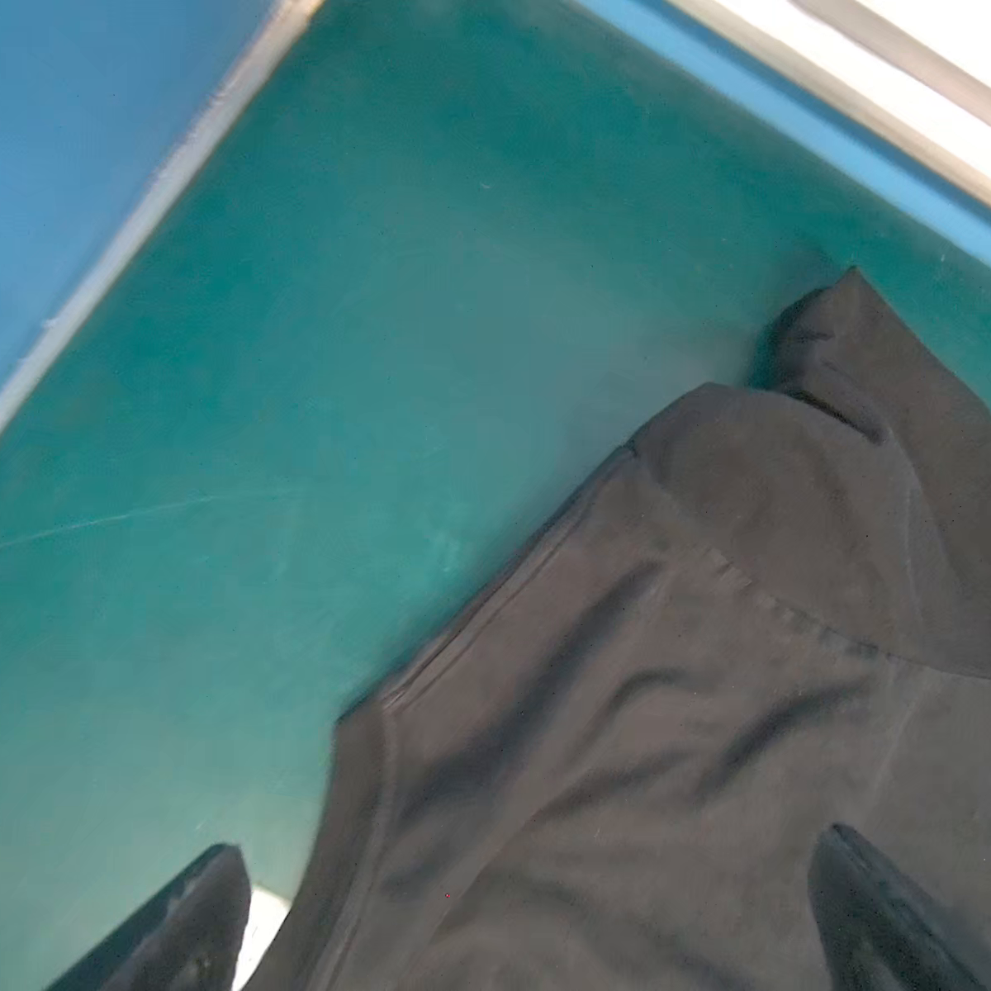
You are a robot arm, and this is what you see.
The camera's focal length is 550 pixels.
> Should the hand be moved left or right to match up with the black cloth near column 807, row 628?
right
> Determine if the end effector, advanced 10 centimetres along its pointing direction, would still be short of the black cloth near column 807, row 628. (yes/no)
yes
